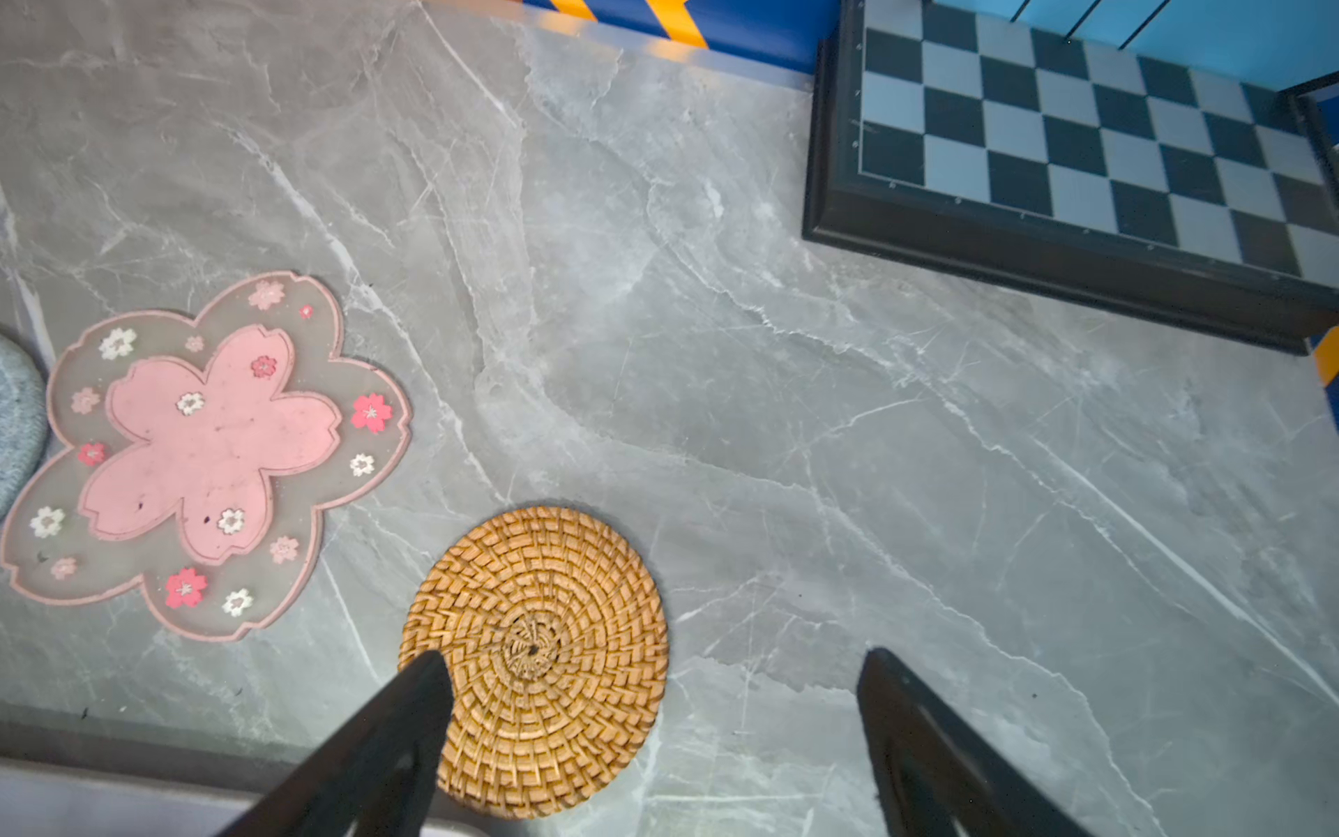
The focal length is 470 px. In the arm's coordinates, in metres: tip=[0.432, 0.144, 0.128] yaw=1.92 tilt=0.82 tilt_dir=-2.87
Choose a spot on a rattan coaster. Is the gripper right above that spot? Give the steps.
Rattan coaster: pixel (537, 605)
Spot straight below the gripper: (628, 628)
Offset right in the picture ~ -0.037 m
Offset up in the picture ~ 0.009 m
Picture right, in the arm's axes = (cos(yaw), sin(yaw)) = (cos(1.92), sin(1.92)) = (-0.342, 0.940)
Picture up, in the arm's axes = (-sin(yaw), cos(yaw)) = (-0.940, -0.342)
Move = offset right * picture right + offset up * picture up = -0.037 * (-0.342, 0.940) + 0.009 * (-0.940, -0.342) = (0.004, -0.038) m
Goal = tip + move = (0.432, 0.144) + (0.004, -0.038) = (0.436, 0.106) m
Distance to move = sqrt(0.004**2 + (-0.038)**2) = 0.038 m
Lined up (within 0.02 m)? 0.038 >= 0.02, so no
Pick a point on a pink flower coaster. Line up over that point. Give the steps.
Pink flower coaster: pixel (192, 480)
Spot straight below the gripper: (628, 628)
Offset right in the picture ~ -0.187 m
Offset up in the picture ~ 0.057 m
Picture right, in the arm's axes = (cos(yaw), sin(yaw)) = (cos(1.92), sin(1.92)) = (-0.342, 0.940)
Picture up, in the arm's axes = (-sin(yaw), cos(yaw)) = (-0.940, -0.342)
Move = offset right * picture right + offset up * picture up = -0.187 * (-0.342, 0.940) + 0.057 * (-0.940, -0.342) = (0.010, -0.195) m
Goal = tip + move = (0.432, 0.144) + (0.010, -0.195) = (0.442, -0.051) m
Distance to move = sqrt(0.010**2 + (-0.195)**2) = 0.195 m
Lined up already (within 0.02 m)? 0.195 >= 0.02, so no
